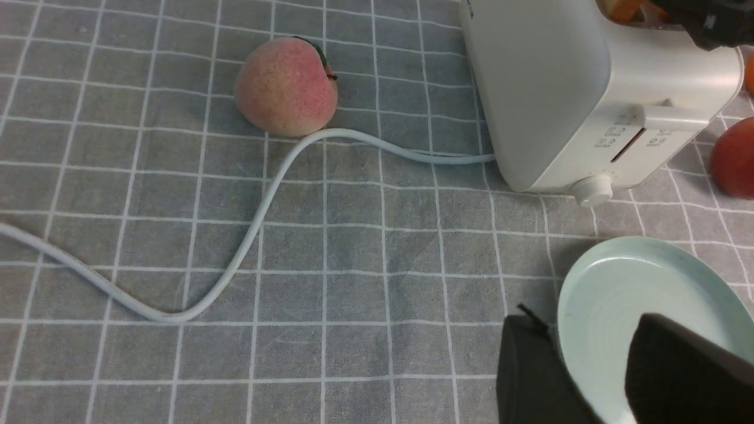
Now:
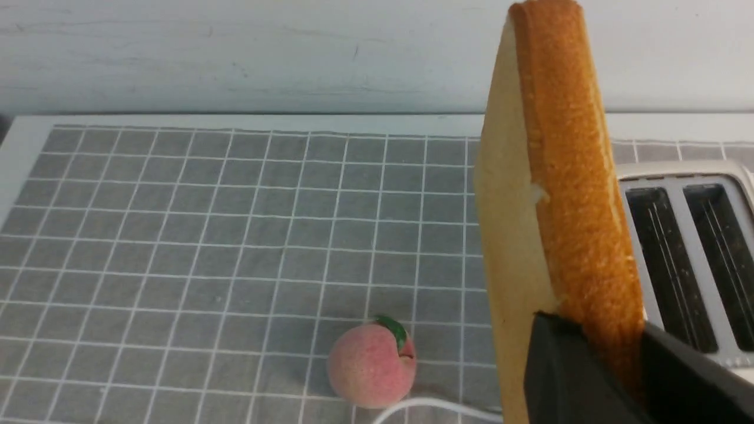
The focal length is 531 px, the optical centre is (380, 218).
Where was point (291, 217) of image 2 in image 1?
out of view
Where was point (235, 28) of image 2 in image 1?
out of view
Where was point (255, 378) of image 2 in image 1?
[141, 113]
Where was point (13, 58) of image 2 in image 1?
out of view
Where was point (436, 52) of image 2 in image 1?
out of view
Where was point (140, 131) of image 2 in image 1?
out of view
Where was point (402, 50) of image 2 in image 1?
out of view
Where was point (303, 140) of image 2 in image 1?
out of view
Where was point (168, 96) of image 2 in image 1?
out of view
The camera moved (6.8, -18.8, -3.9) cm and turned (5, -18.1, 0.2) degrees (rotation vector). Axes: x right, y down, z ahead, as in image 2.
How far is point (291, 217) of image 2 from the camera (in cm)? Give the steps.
Same point in image 1: out of view, so can't triangulate
Depth: about 57.4 cm
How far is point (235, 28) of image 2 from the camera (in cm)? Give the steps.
Same point in image 1: out of view, so can't triangulate
Depth: about 54.2 cm
